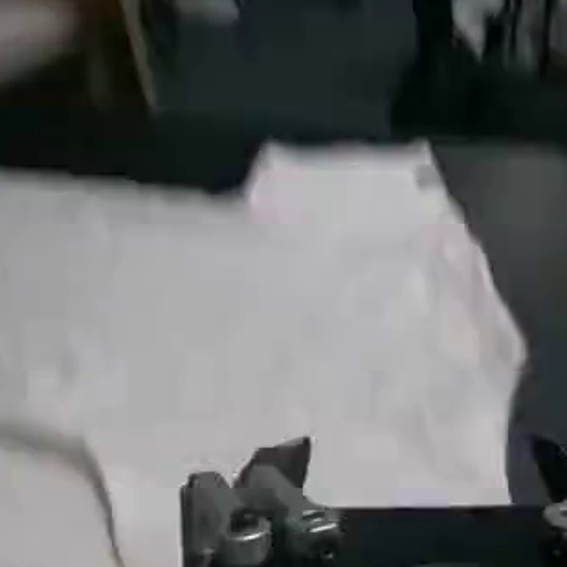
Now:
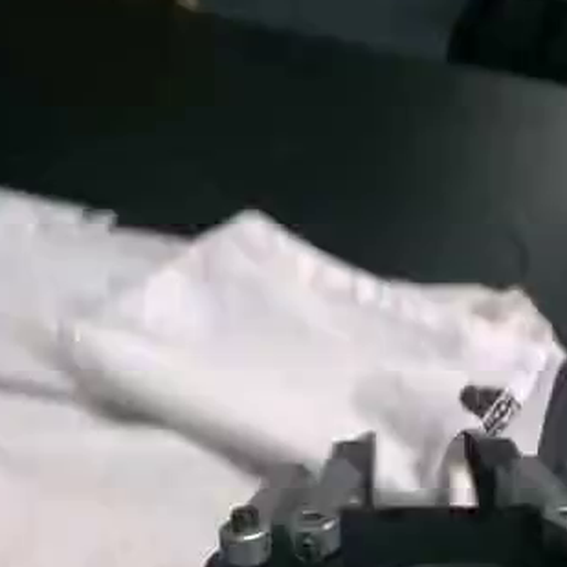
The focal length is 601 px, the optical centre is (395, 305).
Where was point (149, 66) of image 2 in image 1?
[154, 161]
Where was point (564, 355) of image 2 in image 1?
[522, 349]
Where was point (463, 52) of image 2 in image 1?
[401, 118]
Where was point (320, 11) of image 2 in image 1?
[262, 92]
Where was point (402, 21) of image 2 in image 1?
[340, 94]
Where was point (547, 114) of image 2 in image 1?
[487, 171]
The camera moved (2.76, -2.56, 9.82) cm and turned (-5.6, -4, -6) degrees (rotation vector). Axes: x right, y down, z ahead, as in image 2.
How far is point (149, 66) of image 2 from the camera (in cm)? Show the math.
Match in image 1: (154, 161)
Lens distortion: small
With the camera's turn undone = (154, 161) rotated by (5.6, 4, 6) degrees = (214, 79)
Disparity in x = 214 - 149 = 65 px
Pixels from centre = 214 - 395 = -181 px
Depth = (focal length · move right - pixels from centre · move ahead) / disparity = (601 · 2.76 - (-181) · 9.82) / 65 = (1658.76 - (-1777.42)) / 65 = 3436.18 / 65 = 52.9 cm
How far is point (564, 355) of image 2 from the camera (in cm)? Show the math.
Match in image 1: (522, 349)
Lens distortion: small
With the camera's turn undone = (522, 349) rotated by (5.6, 4, 6) degrees = (564, 306)
Disparity in y = 306 - 355 = -49 px
Pixels from centre = 306 - 305 = 1 px
Depth = (focal length · move down - pixels from centre · move ahead) / disparity = (601 · (-2.56) - 1 · 9.82) / (-49) = (-1538.56 - 9.82) / (-49) = -1548.38 / (-49) = 31.6 cm
